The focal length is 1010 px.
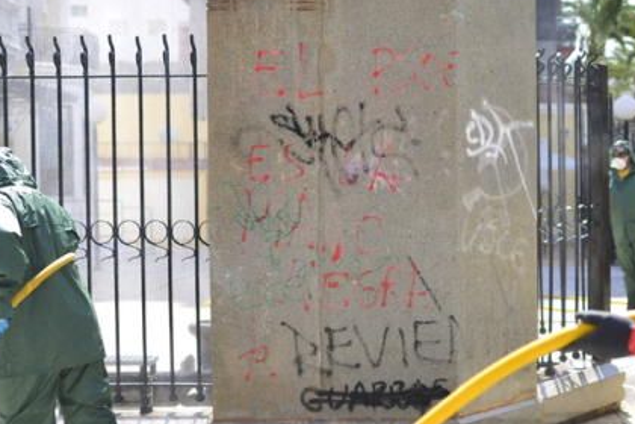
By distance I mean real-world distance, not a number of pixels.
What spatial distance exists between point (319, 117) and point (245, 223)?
2.54 feet

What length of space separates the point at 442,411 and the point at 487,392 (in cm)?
341

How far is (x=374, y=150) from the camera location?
19.8 feet

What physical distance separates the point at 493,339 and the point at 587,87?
91.6 inches

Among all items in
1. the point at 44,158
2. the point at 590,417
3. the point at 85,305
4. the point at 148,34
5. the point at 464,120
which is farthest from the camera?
the point at 148,34

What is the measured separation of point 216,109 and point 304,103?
0.52 meters

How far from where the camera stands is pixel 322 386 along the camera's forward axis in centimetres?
613

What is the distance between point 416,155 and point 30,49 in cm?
241

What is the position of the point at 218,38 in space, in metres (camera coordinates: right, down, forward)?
(-0.58, -1.03, 6.13)

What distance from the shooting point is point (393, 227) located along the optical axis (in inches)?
237

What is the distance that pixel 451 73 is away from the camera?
5972mm

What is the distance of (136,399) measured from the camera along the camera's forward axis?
709 cm

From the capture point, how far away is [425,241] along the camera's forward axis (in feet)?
19.7

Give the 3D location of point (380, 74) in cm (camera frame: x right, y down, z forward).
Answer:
(38, -81, 603)

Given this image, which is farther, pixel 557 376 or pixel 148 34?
pixel 148 34

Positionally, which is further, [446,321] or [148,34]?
[148,34]

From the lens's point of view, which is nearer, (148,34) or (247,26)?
(247,26)

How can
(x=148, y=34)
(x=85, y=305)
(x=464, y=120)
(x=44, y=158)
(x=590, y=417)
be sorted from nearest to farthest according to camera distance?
(x=85, y=305)
(x=464, y=120)
(x=590, y=417)
(x=44, y=158)
(x=148, y=34)

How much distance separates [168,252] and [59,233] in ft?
4.62

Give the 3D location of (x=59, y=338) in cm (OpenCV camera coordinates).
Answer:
(-120, 60, 492)

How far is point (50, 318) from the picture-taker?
493cm

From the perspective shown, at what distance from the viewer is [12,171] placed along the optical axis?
5.19 m

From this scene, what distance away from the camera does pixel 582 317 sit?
2.63 meters
